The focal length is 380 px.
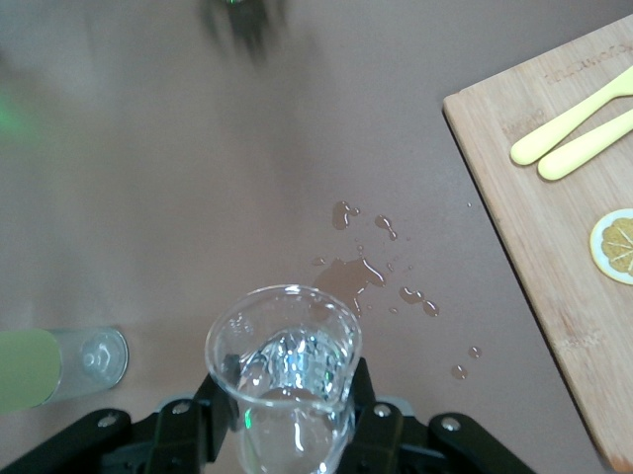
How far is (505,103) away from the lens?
33.7 cm

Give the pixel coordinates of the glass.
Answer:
[285,367]

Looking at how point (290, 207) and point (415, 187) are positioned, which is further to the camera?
point (290, 207)

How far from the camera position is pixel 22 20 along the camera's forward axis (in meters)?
0.59

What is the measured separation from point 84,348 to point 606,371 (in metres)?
0.46

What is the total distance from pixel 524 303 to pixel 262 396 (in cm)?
26.1

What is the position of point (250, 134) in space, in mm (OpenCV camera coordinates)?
(-77, -118, 433)

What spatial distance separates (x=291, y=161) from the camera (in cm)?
41.1

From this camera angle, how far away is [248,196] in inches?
16.52

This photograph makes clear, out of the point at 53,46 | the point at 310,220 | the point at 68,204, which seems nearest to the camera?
the point at 310,220

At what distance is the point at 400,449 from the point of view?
0.10m

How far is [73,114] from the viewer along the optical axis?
1.720 ft

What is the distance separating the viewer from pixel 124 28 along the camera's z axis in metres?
0.53

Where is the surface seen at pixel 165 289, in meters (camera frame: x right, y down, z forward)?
(-0.173, 0.058, 0.431)

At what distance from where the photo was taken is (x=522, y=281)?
0.32 meters

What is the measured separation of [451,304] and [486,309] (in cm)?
2.9

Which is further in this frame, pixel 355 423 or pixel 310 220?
pixel 310 220

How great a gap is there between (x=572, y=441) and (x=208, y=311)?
0.35 meters
